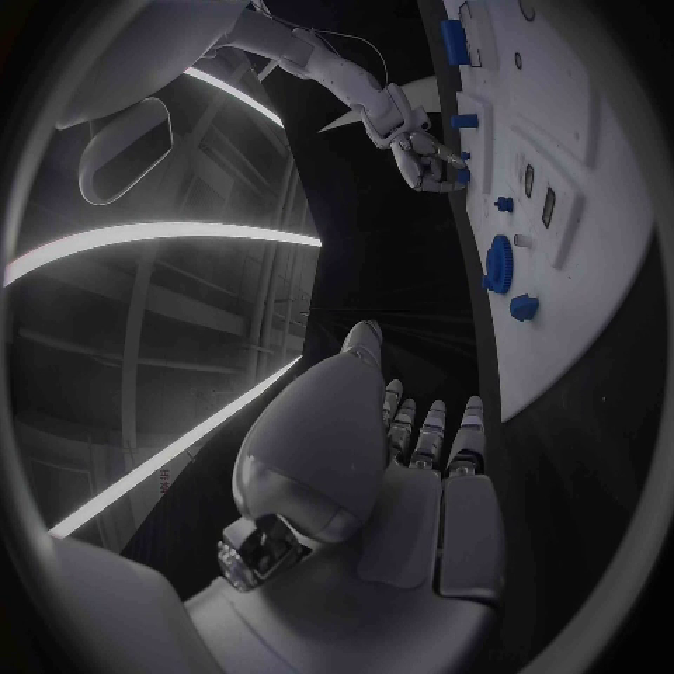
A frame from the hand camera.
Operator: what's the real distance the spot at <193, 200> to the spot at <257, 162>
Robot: ~4.0 feet
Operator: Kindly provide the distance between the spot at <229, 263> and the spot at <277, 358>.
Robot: ~3.9 feet
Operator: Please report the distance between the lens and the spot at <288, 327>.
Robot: ~8.2 feet
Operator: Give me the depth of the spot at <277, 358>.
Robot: ~7.9 feet
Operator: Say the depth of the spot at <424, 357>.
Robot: ~3.1 feet
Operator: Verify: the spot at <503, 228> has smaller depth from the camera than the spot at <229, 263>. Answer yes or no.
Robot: Yes
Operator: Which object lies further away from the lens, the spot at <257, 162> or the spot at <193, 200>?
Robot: The spot at <257, 162>
